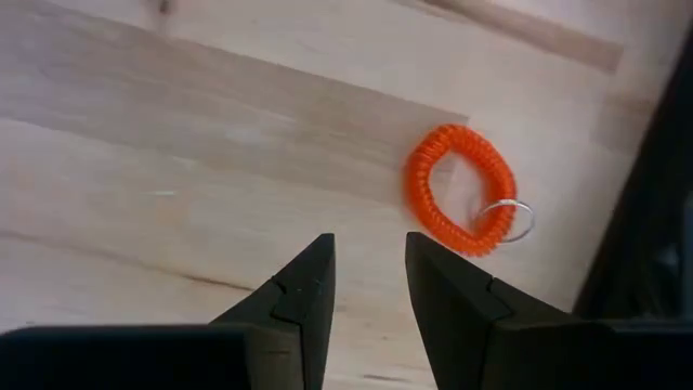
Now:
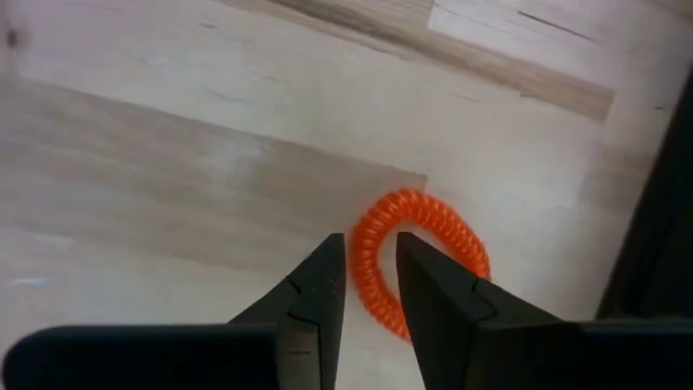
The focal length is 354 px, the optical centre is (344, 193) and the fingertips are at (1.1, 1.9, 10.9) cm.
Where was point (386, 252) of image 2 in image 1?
[435, 177]
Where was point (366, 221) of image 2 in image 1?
[421, 147]
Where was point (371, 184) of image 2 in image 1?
[425, 120]
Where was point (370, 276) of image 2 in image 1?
[423, 194]
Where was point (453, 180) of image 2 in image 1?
[489, 119]
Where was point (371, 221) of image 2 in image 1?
[426, 147]
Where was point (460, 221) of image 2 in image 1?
[495, 149]
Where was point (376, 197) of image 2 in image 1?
[429, 129]
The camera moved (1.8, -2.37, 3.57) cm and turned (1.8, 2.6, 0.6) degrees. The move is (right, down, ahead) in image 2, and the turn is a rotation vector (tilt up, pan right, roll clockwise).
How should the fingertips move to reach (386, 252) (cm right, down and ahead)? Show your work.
In image 1: (435, 177)
Lens distortion: small
Corrected for the turn = (435, 177) rotated by (-1.8, -2.6, -0.6) degrees = (418, 187)
Parallax in y = 187 - 252 = -65 px
Pixels from centre = 187 - 193 = -6 px
Depth = (focal length · move down - pixels from centre · move ahead) / parallax = (354 · (-2.37) - (-6) · 3.57) / (-65) = (-838.98 - (-21.42)) / (-65) = -817.56 / (-65) = 12.6 cm
Right of the camera = (x - centre x) · depth / focal length = (386 - 344) · 12.6 / 354 = 1.5 cm
Down from the camera = (y - centre y) · depth / focal length = (252 - 193) · 12.6 / 354 = 2.1 cm
Offset = (right, down, depth) - fingertips = (1.5, 2.1, 12.6) - (1.1, 1.9, 10.9) = (0.4, 0.2, 1.7) cm
Between the fingers? maybe
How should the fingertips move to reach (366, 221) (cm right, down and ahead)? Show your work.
In image 1: (421, 147)
Lens distortion: small
Corrected for the turn = (421, 147) rotated by (-1.8, -2.6, -0.6) degrees = (404, 158)
Parallax in y = 158 - 221 = -63 px
Pixels from centre = 158 - 193 = -35 px
Depth = (focal length · move down - pixels from centre · move ahead) / parallax = (354 · (-2.37) - (-35) · 3.57) / (-63) = (-838.98 - (-124.95)) / (-63) = -714.03 / (-63) = 11.3 cm
Right of the camera = (x - centre x) · depth / focal length = (366 - 344) · 11.3 / 354 = 0.7 cm
Down from the camera = (y - centre y) · depth / focal length = (221 - 193) · 11.3 / 354 = 0.9 cm
Offset = (right, down, depth) - fingertips = (0.7, 0.9, 11.3) - (1.1, 1.9, 10.9) = (-0.4, -1.0, 0.4) cm
Between the fingers? maybe
